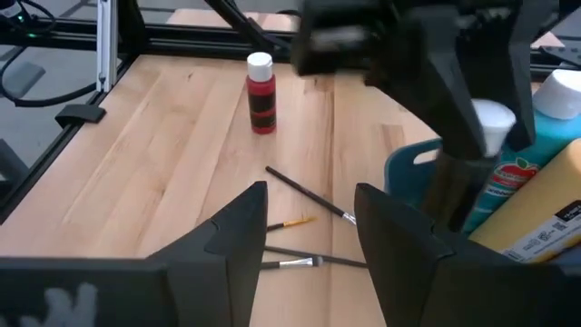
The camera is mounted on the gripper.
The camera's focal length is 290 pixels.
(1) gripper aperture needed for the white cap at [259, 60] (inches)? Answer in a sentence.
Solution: A gripper closing on the white cap at [259, 60] needs an opening of about 1 inch.
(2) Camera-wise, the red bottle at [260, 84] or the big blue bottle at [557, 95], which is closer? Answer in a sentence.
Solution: Looking at the red bottle at [260, 84] and the big blue bottle at [557, 95], the camera sits closer to the big blue bottle.
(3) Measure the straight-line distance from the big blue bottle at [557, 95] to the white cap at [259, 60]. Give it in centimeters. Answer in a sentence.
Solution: Taking depth into account, the big blue bottle at [557, 95] and the white cap at [259, 60] are 25 centimeters apart.
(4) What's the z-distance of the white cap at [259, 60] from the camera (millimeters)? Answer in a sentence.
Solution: The distance between the lens and the white cap at [259, 60] is 320 millimeters.
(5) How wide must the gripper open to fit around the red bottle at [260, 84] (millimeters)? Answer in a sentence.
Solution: To fit around the red bottle at [260, 84], the fingers should spread 31 millimeters.
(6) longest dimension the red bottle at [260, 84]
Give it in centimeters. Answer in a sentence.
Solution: At its longest, the red bottle at [260, 84] measures roughly 10 centimeters.
